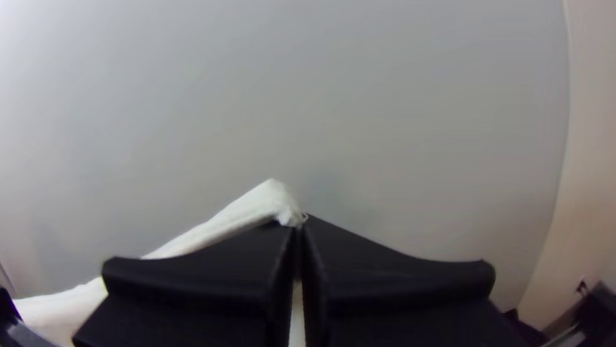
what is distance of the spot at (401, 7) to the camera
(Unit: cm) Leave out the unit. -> 33.5
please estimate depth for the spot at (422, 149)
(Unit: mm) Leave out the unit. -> 423
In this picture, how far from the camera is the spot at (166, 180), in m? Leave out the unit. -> 0.418
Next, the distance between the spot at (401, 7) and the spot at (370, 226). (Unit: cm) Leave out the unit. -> 35.6
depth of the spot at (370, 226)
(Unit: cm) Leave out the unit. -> 47.1
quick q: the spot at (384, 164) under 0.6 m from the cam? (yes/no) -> Yes.
